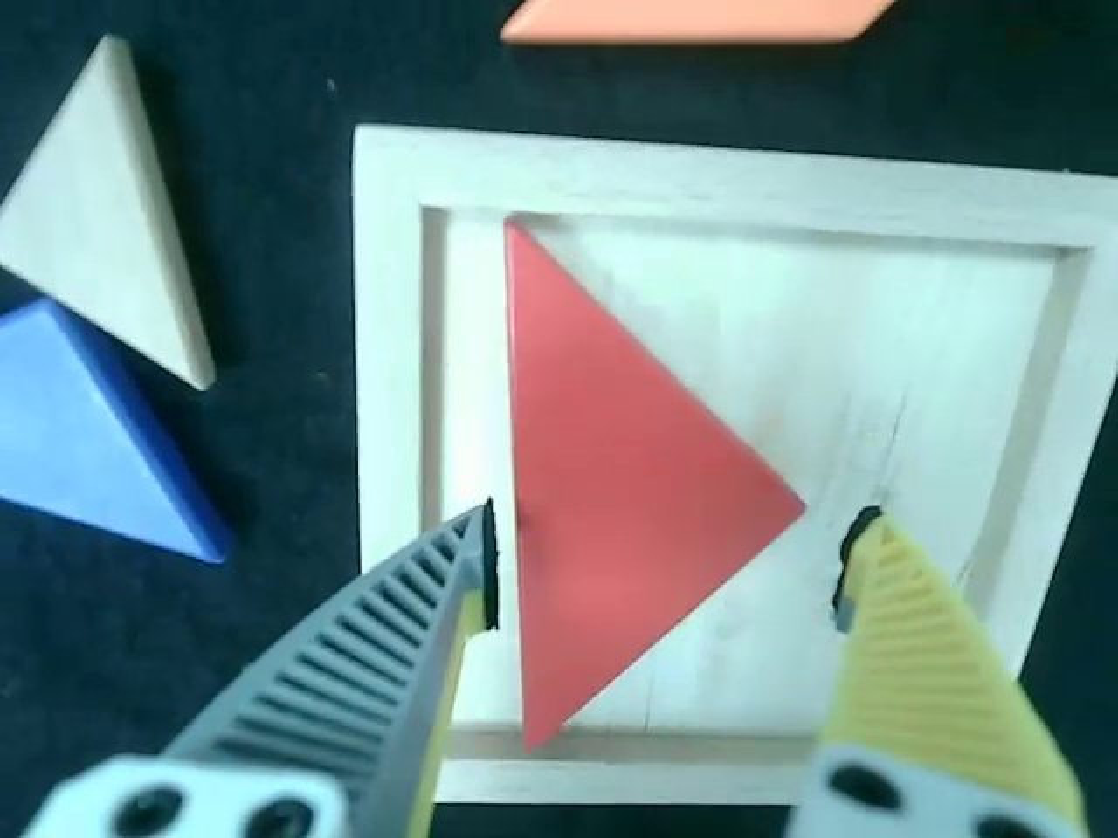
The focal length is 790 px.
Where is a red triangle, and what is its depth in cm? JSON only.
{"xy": [612, 507], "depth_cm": 12.9}
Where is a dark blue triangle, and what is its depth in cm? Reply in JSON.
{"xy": [88, 439], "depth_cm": 12.2}
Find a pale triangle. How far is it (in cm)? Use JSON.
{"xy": [96, 210], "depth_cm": 11.2}
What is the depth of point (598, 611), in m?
0.14
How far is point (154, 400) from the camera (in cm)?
12.8
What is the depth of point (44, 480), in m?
0.12
